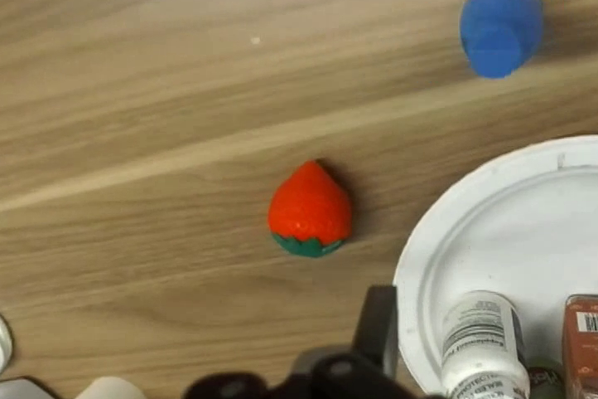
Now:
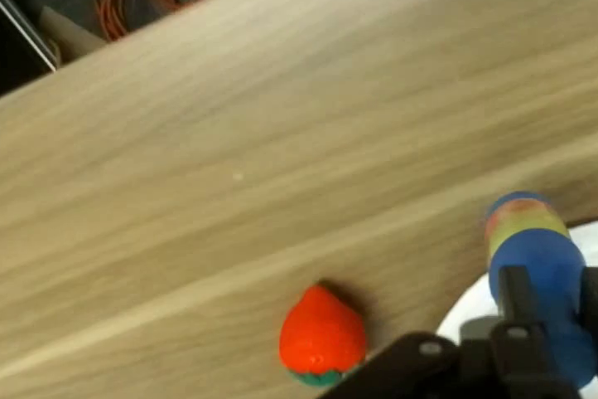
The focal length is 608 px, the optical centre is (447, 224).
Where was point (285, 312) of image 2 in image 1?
[280, 186]
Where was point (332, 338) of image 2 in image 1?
[319, 207]
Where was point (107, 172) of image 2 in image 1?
[136, 19]
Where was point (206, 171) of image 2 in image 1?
[228, 32]
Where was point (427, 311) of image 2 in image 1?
[412, 207]
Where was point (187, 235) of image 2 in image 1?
[200, 93]
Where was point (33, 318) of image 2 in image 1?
[45, 154]
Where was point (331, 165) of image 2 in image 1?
[345, 45]
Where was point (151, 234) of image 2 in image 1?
[168, 87]
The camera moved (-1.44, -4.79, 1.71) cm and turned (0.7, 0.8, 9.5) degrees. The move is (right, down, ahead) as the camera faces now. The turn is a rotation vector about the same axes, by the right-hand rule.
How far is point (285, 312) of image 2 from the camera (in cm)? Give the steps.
Match in image 1: (280, 186)
Lens distortion: small
Without the rotation = (280, 186) rotated by (-0.7, -0.8, -9.5) degrees = (268, 222)
Shift in y = 222 − 312 = -90 px
Pixels from centre = 222 − 224 = -2 px
Depth = (focal length × move down − pixels from centre × move ahead) / shift = (608 × (-4.79) − (-2) × 1.71) / (-90) = (-2912.32 − (-3.42)) / (-90) = -2908.9 / (-90) = 32.3 cm
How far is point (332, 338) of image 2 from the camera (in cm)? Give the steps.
Match in image 1: (319, 207)
Lens distortion: small
Without the rotation = (319, 207) rotated by (-0.7, -0.8, -9.5) degrees = (310, 236)
Shift in y = 236 − 338 = -102 px
Pixels from centre = 236 − 224 = 12 px
Depth = (focal length × move down − pixels from centre × move ahead) / shift = (608 × (-4.79) − 12 × 1.71) / (-102) = (-2912.32 − 20.52) / (-102) = -2932.84 / (-102) = 28.8 cm
